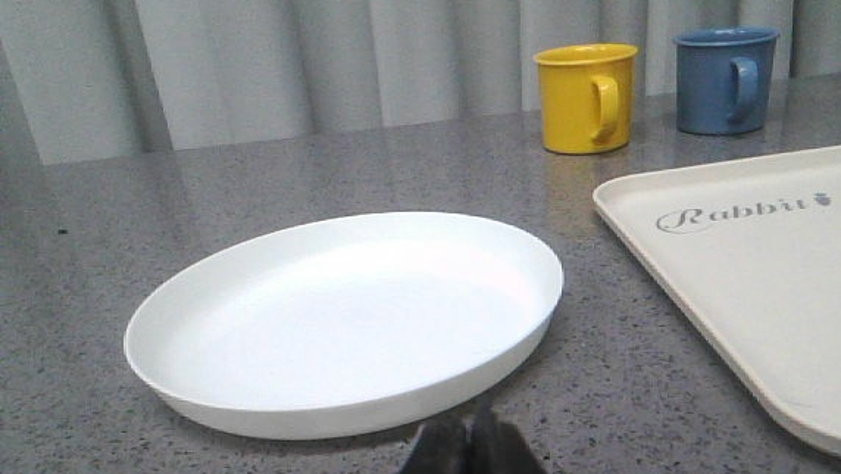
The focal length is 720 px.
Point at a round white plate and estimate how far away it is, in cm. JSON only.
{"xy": [346, 321], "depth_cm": 33.5}
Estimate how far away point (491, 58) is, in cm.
70.1
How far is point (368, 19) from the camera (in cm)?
66.9
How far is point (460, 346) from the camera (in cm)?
30.1
